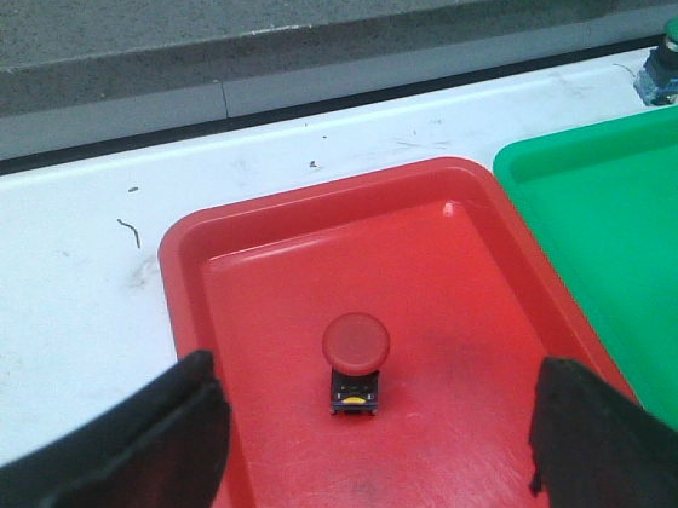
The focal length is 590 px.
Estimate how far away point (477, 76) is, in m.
0.600
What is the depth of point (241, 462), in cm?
35.7
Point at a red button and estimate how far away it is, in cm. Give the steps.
Position in the image: (356, 341)
Edges: (323, 344), (389, 344)
Size in pixels = 389 − 323 = 66 px
Actual size ≈ 3.6 cm
Distance = focal length × actual size / size in pixels = 590 × 3.6 / 66 = 32.2 cm
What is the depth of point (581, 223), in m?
0.493
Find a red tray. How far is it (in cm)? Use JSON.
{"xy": [413, 489], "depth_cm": 35.7}
